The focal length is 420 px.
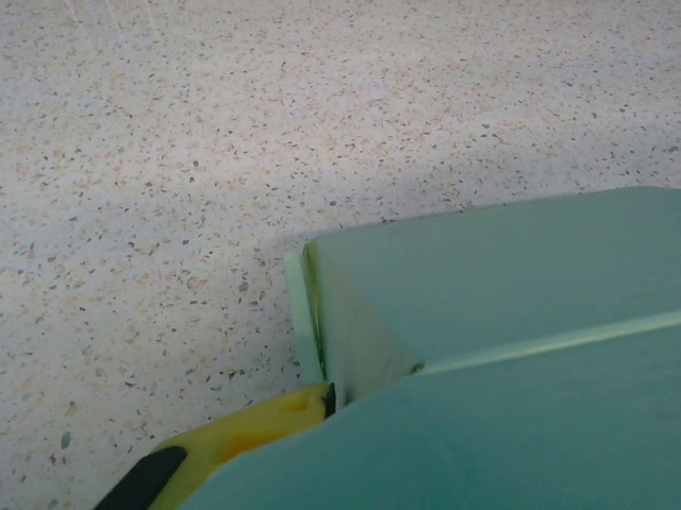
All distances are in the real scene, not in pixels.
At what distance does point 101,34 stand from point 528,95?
11.85 inches

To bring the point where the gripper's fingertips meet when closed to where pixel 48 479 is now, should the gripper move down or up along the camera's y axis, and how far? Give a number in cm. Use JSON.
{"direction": "down", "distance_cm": 4.4}

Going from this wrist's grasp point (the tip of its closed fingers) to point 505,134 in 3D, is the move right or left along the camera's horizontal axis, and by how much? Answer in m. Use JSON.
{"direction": "right", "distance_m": 0.097}

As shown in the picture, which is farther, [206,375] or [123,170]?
[123,170]

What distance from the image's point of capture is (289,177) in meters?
0.222

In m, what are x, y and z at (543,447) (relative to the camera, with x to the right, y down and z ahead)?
(0.028, 0.026, 0.056)

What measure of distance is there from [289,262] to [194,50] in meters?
0.192

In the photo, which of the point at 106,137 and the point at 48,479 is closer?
the point at 48,479

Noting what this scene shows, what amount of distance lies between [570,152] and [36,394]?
286 millimetres

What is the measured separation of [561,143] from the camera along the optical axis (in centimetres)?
24.1

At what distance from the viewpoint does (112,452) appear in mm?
148

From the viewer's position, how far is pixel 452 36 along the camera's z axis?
0.302 meters

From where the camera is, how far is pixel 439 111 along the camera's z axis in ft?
0.837

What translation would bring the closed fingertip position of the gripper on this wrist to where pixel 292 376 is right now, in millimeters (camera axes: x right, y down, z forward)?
(-20, 14, 71)

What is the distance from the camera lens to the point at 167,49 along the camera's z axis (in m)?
0.287

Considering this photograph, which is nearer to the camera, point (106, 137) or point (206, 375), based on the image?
point (206, 375)

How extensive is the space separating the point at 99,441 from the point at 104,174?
5.43 inches

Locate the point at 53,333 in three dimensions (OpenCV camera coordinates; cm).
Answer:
(-12.0, 3.3, 17.2)

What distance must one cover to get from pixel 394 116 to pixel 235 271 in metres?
0.137

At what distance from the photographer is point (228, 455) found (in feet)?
0.227

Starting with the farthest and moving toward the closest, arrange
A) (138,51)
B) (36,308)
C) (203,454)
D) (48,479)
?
(138,51) > (36,308) > (48,479) > (203,454)

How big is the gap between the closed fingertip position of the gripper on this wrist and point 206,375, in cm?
9.0

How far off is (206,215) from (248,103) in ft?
0.291

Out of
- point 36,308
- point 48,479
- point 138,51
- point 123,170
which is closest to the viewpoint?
point 48,479

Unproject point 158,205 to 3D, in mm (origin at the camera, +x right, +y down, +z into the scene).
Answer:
(-93, -25, 210)

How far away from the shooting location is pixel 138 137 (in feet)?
0.777

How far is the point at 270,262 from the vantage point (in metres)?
0.193
